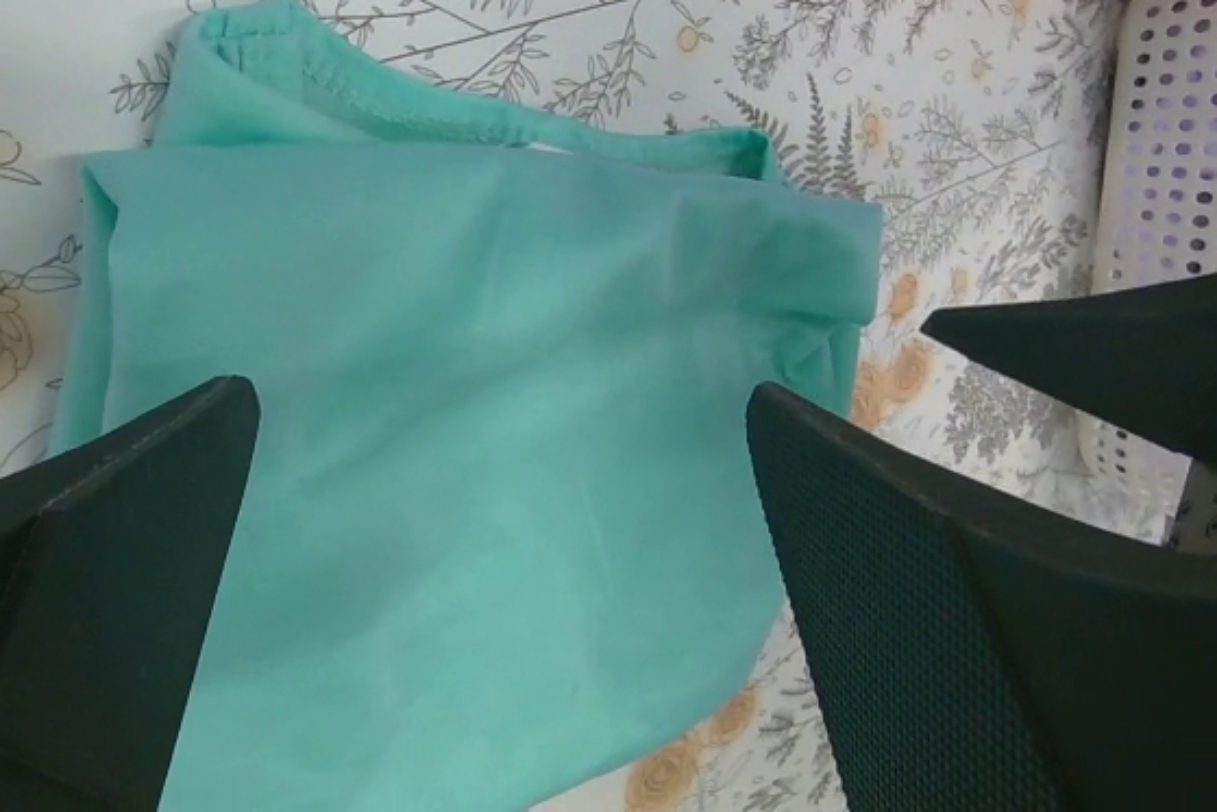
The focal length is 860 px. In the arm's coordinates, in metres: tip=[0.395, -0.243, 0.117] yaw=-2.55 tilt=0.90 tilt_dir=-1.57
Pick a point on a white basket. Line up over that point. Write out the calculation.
White basket: at (1157, 236)
Going straight down, the gripper lands at: (355, 340)
Error right in the image ≈ 0.433 m
Error up in the image ≈ 0.002 m
Image right, in the arm's axes = (cos(yaw), sin(yaw)) = (cos(-2.55), sin(-2.55)) = (-0.830, -0.558)
Image up, in the arm's axes = (-sin(yaw), cos(yaw)) = (0.558, -0.830)
Move = error right × image right + error up × image up = 0.433 × (-0.830, -0.558) + 0.002 × (0.558, -0.830) = (-0.358, -0.243) m
Target = tip + move = (0.395, -0.243) + (-0.358, -0.243) = (0.037, -0.486) m
Distance to move = √((-0.358)² + (-0.243)²) = 0.433 m
Lined up already (within 0.02 m)? 0.433 ≥ 0.02, so no
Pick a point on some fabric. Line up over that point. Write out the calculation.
Fabric: at (503, 567)
Going straight down, the gripper lands at: (355, 340)
Error right in the image ≈ 0.048 m
Error up in the image ≈ -0.074 m
Image right, in the arm's axes = (cos(yaw), sin(yaw)) = (cos(-2.55), sin(-2.55)) = (-0.830, -0.558)
Image up, in the arm's axes = (-sin(yaw), cos(yaw)) = (0.558, -0.830)
Move = error right × image right + error up × image up = 0.048 × (-0.830, -0.558) + (-0.074) × (0.558, -0.830) = (-0.081, 0.035) m
Target = tip + move = (0.395, -0.243) + (-0.081, 0.035) = (0.314, -0.208) m
Distance to move = √((-0.081)² + 0.035²) = 0.088 m
Lined up already (within 0.02 m)? 0.088 ≥ 0.02, so no
